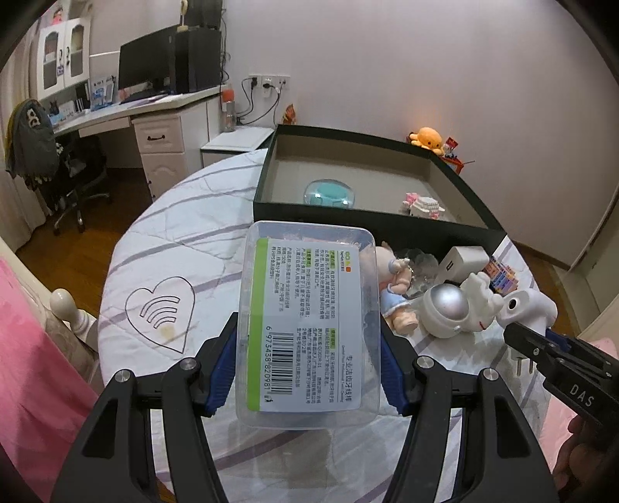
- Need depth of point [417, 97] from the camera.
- approximately 102.5 cm
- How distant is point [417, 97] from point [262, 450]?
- approximately 152.4 cm
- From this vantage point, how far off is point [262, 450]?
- approximately 10.2 cm
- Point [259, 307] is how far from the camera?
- approximately 8.5 cm
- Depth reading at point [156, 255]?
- approximately 19.3 cm
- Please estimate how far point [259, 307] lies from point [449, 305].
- approximately 14.6 cm
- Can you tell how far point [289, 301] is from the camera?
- approximately 8.6 cm
